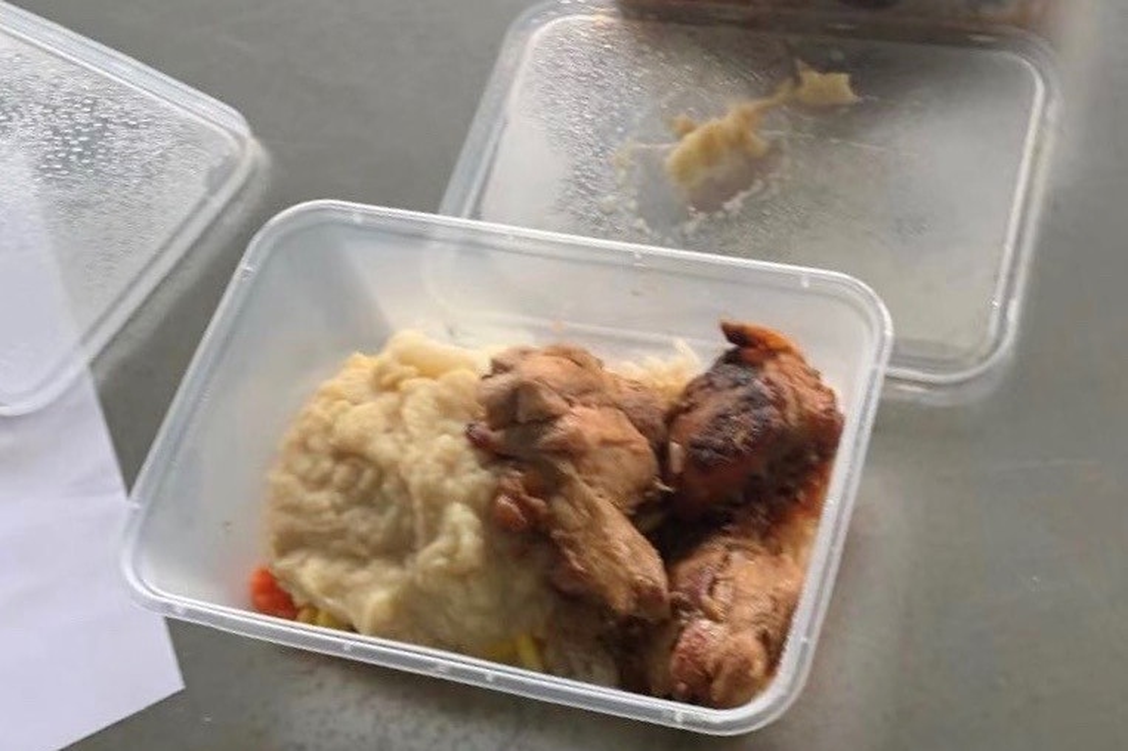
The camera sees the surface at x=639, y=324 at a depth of 57.1 cm.
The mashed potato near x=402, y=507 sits 52.1 cm from the camera.
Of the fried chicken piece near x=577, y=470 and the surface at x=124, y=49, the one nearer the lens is the fried chicken piece near x=577, y=470.
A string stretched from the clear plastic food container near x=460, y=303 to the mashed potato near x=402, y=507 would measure 7.9 cm.
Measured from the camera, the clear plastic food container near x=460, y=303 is 58.2 cm away.
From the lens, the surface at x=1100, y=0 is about 63.8 cm away.
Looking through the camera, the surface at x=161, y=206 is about 63.3 cm away.
